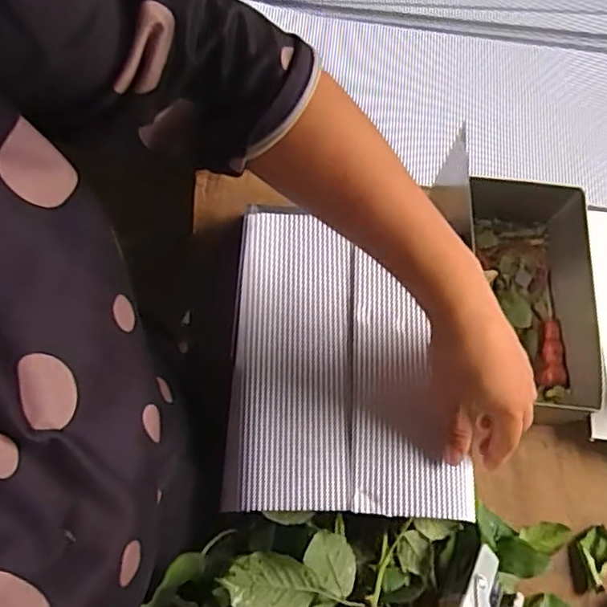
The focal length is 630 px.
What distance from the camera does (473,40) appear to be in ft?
2.490

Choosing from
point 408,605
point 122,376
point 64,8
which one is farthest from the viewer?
point 408,605

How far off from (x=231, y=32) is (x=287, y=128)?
5.2 cm

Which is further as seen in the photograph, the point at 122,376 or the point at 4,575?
the point at 122,376

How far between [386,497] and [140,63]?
0.931ft

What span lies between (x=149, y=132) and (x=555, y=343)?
0.426 metres

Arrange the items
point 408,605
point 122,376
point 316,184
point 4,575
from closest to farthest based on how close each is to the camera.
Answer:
1. point 4,575
2. point 122,376
3. point 316,184
4. point 408,605

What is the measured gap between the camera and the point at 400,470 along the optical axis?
403 millimetres

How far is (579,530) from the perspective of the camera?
21.72 inches

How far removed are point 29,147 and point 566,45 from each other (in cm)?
68.5

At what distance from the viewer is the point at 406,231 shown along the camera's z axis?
1.122 feet

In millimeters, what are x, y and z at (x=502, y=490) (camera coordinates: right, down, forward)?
(176, 166, 563)

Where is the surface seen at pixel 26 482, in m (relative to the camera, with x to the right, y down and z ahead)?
(-0.112, 0.072, 0.256)

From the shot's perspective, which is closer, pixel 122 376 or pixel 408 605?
pixel 122 376

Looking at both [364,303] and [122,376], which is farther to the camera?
[364,303]

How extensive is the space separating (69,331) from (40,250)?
0.038 metres

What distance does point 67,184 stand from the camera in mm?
305

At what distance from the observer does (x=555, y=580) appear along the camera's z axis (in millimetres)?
531

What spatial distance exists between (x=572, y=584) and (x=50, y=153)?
0.518 m

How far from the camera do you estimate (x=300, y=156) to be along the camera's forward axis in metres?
0.337

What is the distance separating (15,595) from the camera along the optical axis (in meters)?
0.234

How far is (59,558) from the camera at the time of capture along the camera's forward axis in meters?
0.251

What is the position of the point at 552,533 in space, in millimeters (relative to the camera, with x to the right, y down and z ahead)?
(173, 159, 440)
